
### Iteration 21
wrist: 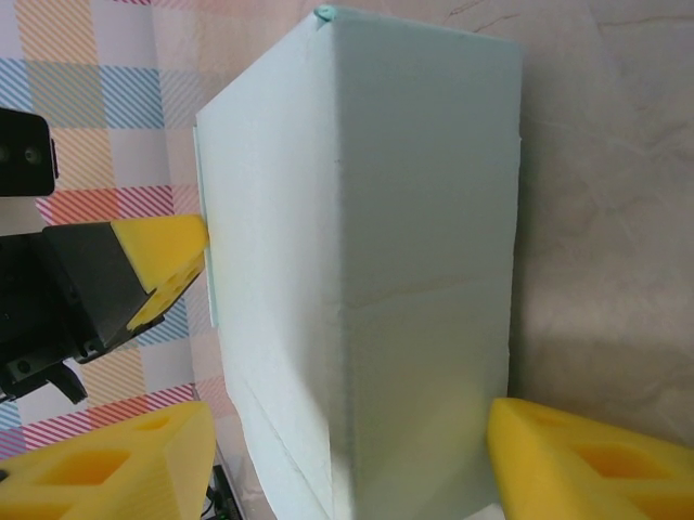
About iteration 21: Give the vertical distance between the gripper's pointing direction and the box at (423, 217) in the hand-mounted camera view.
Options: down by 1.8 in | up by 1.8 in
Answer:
up by 1.8 in

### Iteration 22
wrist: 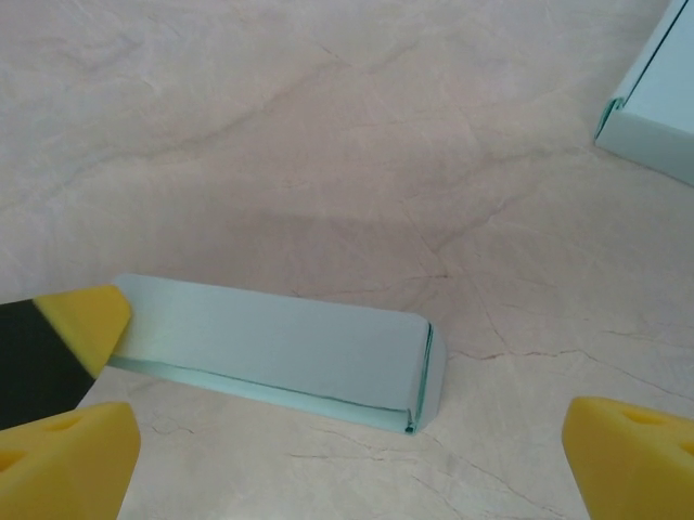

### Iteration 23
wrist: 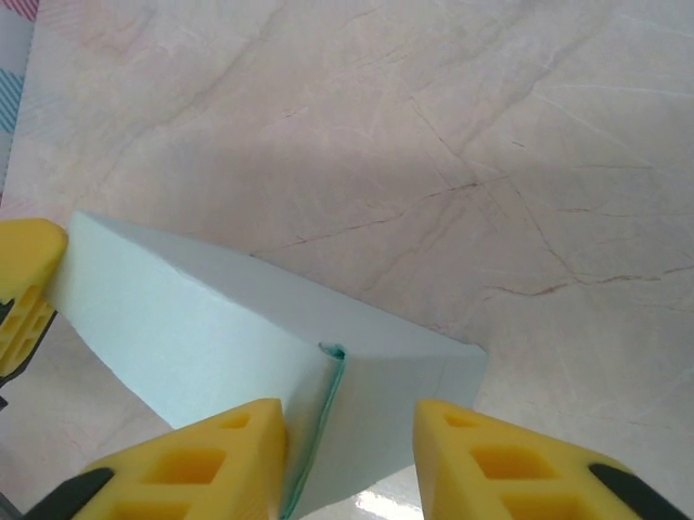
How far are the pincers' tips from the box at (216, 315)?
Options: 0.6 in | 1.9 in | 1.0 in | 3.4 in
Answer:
1.9 in

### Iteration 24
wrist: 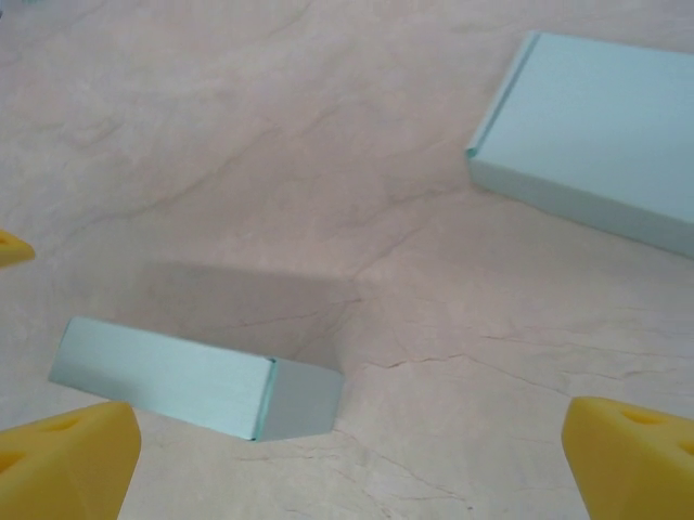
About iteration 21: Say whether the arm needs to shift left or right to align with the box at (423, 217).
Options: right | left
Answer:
right
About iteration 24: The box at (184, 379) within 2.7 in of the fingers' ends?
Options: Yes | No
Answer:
No
